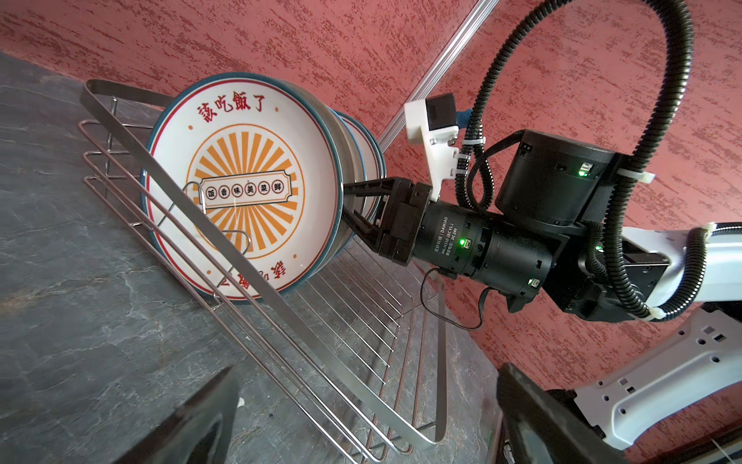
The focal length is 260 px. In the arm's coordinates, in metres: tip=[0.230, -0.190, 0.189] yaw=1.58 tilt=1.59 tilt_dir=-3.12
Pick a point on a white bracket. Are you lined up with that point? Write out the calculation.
White bracket: at (432, 144)
Where the gripper would land, going straight down: below the image
Offset right in the image ≈ 0.017 m
Offset up in the image ≈ 0.181 m
Image right, in the arm's axes = (cos(yaw), sin(yaw)) = (cos(1.58), sin(1.58)) = (-0.009, 1.000)
Image up, in the arm's axes = (-sin(yaw), cos(yaw)) = (-1.000, -0.009)
Move = offset right × image right + offset up × image up = 0.017 × (-0.009, 1.000) + 0.181 × (-1.000, -0.009) = (-0.181, 0.015) m
New position = tip + move = (0.230, -0.190) + (-0.181, 0.015) = (0.049, -0.175) m
Distance to move = √((-0.181)² + 0.015²) = 0.182 m
Lined up (within 0.02 m)? 0.182 ≥ 0.02, so no
